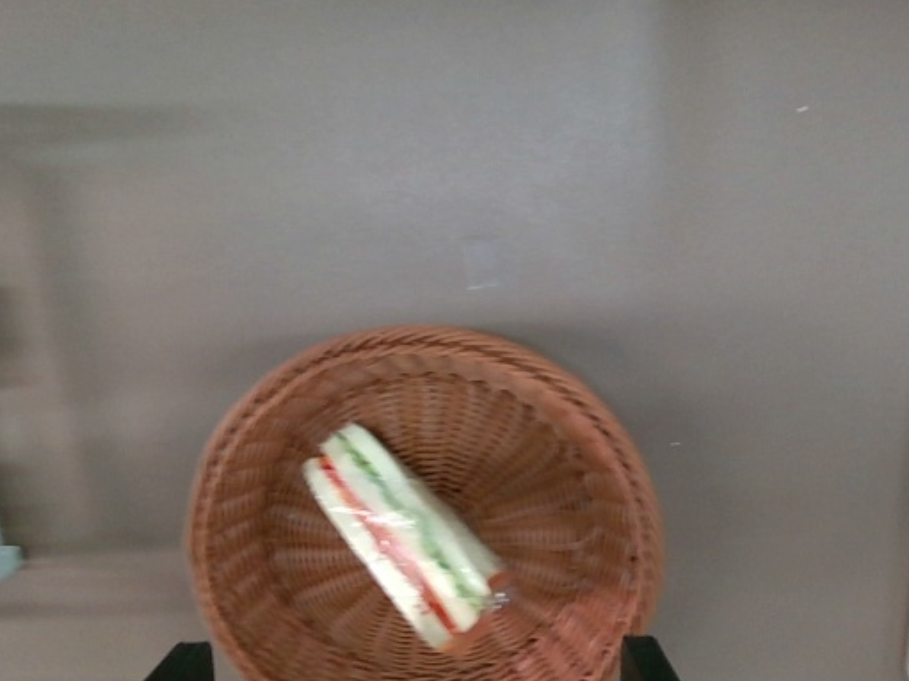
1. Would a photo of the round reddish-brown wicker basket at x=264, y=617 taken from the same distance as one of the wrapped triangular sandwich show it larger?
yes
2. Cropping away the half of the image without the part of the round reddish-brown wicker basket at x=264, y=617, which half would be kept, right or left?
left
3. Photographed from the same distance, which would take up more pixels in the image, the wrapped triangular sandwich or the round reddish-brown wicker basket at x=264, y=617?
the round reddish-brown wicker basket
